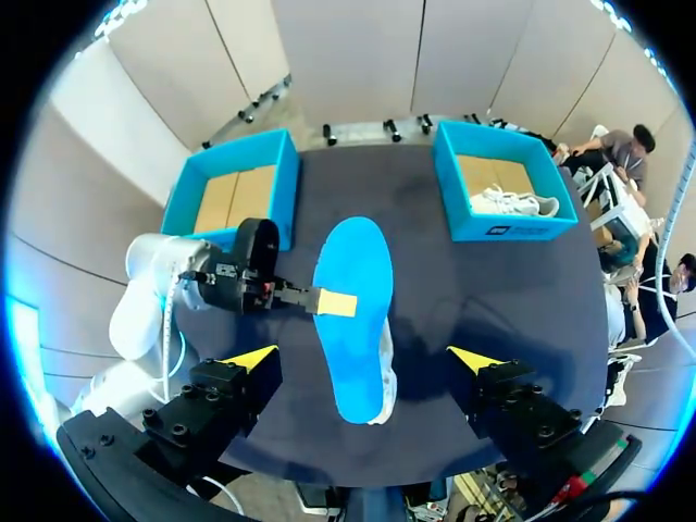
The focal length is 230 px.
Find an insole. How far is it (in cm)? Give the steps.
Location: (353, 265)
Endpoints: (314, 320), (384, 320)
Size in the image = 384 - 314 = 70 px
Actual size ~ 7.5 cm
Depth = focal length * actual size / size in the image = 230 * 7.5 / 70 = 24.6 cm
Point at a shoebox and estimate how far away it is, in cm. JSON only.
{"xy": [458, 138], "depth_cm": 54.6}
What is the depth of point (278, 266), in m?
0.55
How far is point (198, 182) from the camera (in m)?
0.58
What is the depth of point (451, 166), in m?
0.48
